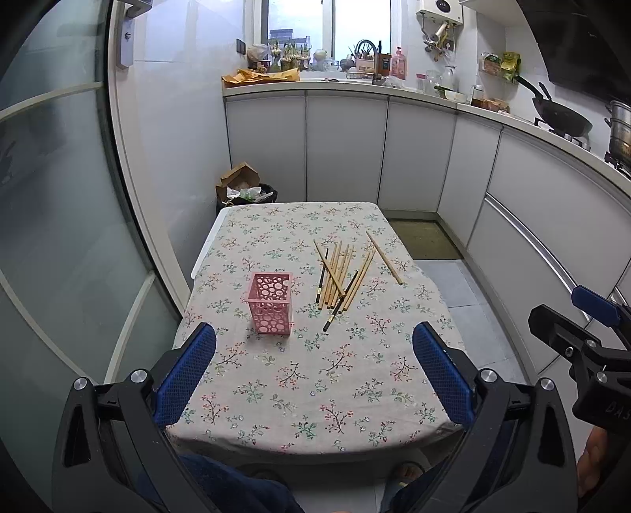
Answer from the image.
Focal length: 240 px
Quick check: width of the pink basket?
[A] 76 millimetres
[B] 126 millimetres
A
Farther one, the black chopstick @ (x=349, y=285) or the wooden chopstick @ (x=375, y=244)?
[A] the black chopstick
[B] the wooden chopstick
B
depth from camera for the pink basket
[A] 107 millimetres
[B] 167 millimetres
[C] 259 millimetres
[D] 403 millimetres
D
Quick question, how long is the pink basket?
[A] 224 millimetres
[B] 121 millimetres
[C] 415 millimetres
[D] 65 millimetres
B
